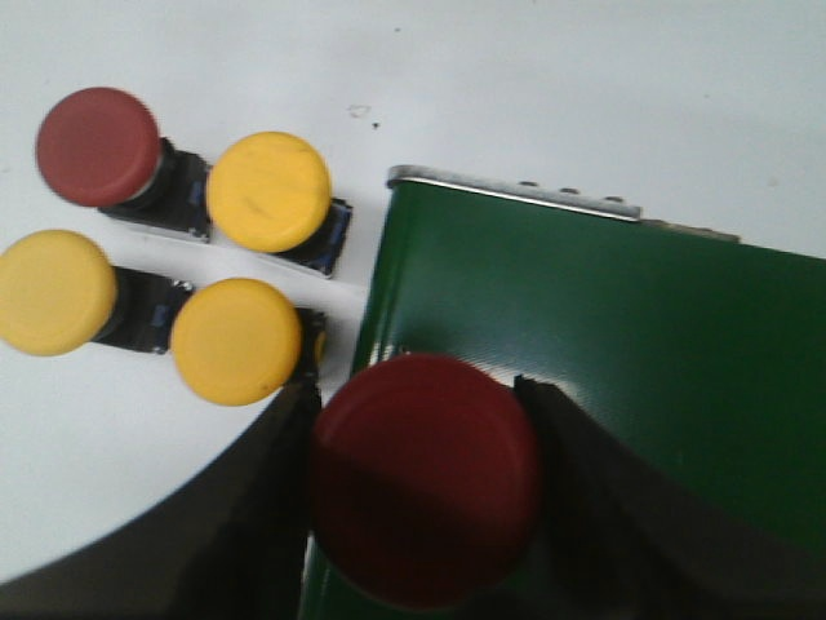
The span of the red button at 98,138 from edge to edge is four centimetres.
